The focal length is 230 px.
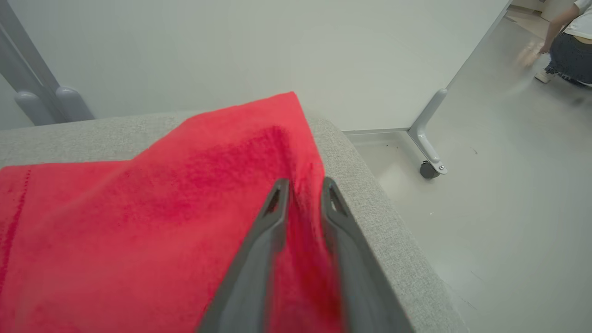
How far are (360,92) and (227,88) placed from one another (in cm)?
37.8

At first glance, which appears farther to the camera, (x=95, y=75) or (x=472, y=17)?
(x=472, y=17)

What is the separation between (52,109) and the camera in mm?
428

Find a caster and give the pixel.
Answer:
(428,169)

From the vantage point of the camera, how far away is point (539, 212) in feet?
2.512

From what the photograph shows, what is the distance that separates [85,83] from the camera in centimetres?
42.4

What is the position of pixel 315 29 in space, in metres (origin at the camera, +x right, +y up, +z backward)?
(0.044, 0.304, -0.507)

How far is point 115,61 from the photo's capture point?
0.415 meters

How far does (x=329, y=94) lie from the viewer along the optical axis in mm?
661

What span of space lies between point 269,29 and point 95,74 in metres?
0.348

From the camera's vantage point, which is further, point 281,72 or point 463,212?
point 463,212

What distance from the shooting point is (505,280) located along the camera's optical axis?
22.96 inches

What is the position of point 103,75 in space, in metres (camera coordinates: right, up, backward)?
(-0.368, 0.174, -0.424)

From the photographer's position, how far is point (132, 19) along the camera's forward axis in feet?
1.230

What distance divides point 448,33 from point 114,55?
76.2 centimetres

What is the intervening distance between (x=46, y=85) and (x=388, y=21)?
2.379 ft

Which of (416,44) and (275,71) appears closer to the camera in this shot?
(275,71)

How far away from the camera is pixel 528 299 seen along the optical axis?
1.823 ft
